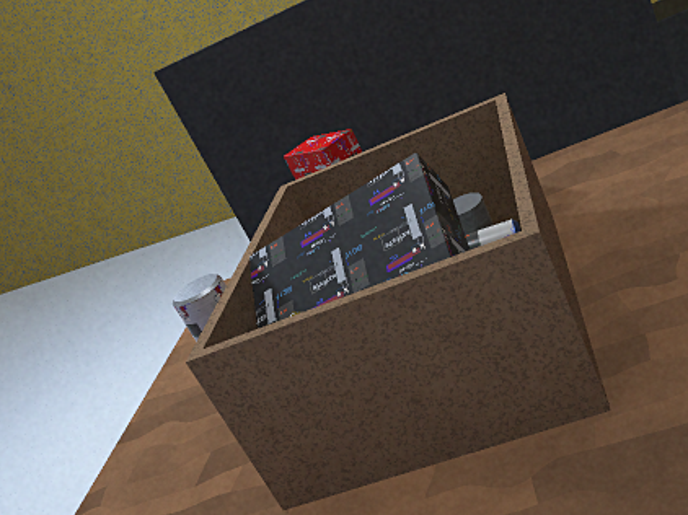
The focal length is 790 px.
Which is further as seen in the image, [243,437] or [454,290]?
[243,437]

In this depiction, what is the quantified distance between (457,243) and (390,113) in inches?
30.83

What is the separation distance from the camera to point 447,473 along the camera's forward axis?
642 millimetres

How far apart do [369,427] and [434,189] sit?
0.729 ft

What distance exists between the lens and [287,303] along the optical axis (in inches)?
29.05

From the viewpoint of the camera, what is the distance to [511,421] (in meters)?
0.631

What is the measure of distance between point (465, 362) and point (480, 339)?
0.024 m

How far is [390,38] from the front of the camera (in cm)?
137.1

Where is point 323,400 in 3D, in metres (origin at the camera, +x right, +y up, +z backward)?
(-0.017, -0.117, -0.644)

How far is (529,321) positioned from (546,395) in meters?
0.070

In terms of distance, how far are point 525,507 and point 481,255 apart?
18.9 centimetres

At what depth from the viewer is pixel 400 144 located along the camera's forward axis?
94.3 centimetres

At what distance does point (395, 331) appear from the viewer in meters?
0.607

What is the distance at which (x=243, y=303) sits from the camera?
751 millimetres

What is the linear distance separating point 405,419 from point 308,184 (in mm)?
416

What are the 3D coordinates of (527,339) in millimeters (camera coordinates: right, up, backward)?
(141, -63, -596)

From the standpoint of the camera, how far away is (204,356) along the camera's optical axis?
0.638 meters

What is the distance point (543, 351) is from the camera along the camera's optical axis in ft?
1.965

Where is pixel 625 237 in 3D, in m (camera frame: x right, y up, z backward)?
(0.308, 0.023, -0.845)
